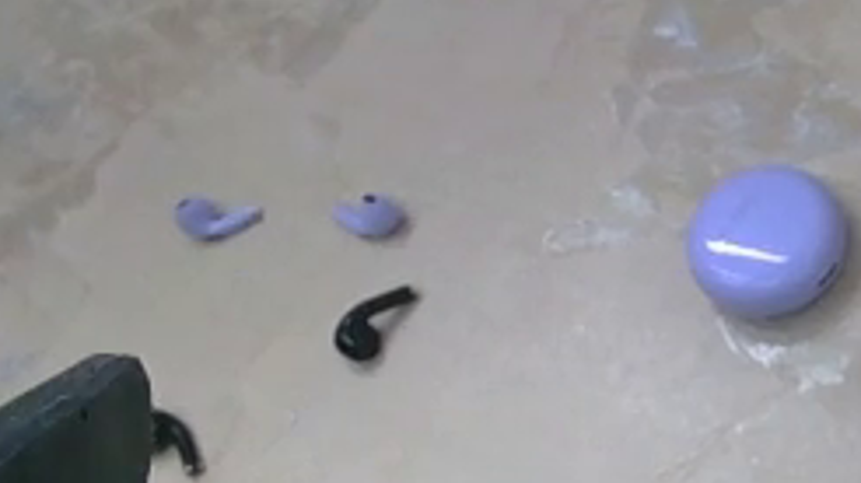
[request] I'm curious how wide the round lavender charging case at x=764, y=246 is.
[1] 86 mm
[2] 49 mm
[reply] 2
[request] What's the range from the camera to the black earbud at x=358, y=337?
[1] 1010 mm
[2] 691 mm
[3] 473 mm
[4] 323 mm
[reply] 3
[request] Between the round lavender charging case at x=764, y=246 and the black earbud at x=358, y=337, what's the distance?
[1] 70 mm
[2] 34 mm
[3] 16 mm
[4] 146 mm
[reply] 4
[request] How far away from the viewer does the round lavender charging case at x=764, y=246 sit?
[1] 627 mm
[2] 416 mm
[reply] 2
